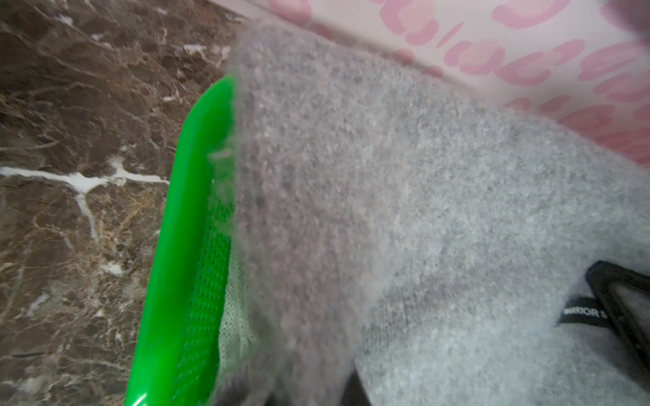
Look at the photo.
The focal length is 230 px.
Question: Who's closer to the camera, the spot at (555, 262) or the spot at (207, 60)?
Answer: It's the spot at (555, 262).

Question: How far away does the spot at (130, 31) sit from the point where this was shot in cm?
Answer: Close to 20.7 cm.

Question: If I'm looking through this camera, how far away is the spot at (414, 109) in cm?
Answer: The depth is 10.6 cm.

Question: Check if the spot at (138, 303) is closer to camera than the spot at (565, 232).
Answer: no

